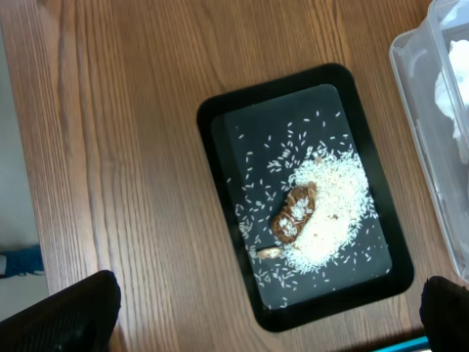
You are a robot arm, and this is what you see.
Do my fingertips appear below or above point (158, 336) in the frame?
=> above
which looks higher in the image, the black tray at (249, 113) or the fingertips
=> the black tray at (249, 113)
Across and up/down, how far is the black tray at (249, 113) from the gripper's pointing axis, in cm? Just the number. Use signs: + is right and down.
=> -2.8, 3.1
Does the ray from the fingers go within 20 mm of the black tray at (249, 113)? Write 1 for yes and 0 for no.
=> 0
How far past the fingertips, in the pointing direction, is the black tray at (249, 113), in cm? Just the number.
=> 32.0
